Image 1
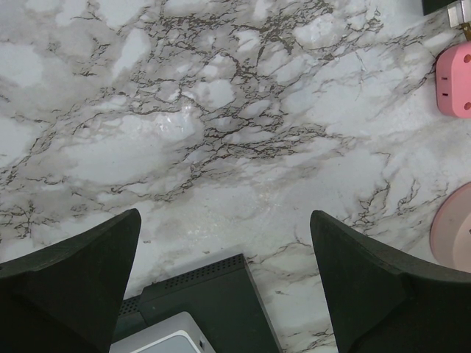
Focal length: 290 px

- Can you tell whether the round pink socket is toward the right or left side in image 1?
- right
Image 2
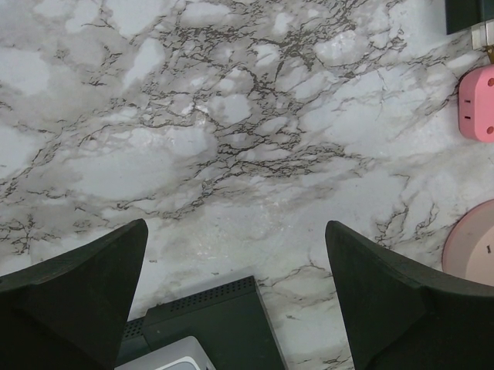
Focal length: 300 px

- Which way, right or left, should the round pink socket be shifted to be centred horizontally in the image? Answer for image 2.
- left
